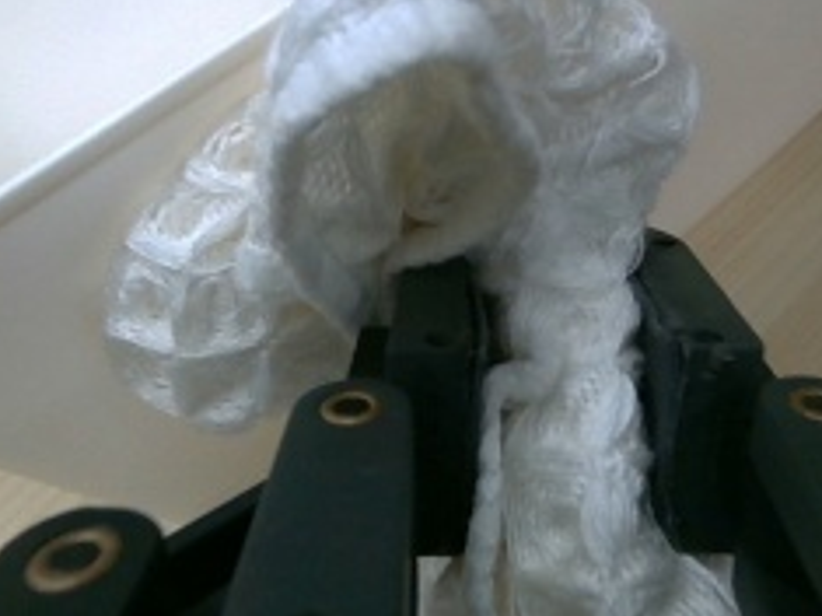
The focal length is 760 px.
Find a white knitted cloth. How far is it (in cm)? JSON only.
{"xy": [466, 124], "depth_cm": 7.9}
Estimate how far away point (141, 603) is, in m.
0.055
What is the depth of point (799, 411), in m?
0.069
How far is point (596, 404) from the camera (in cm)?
8.0
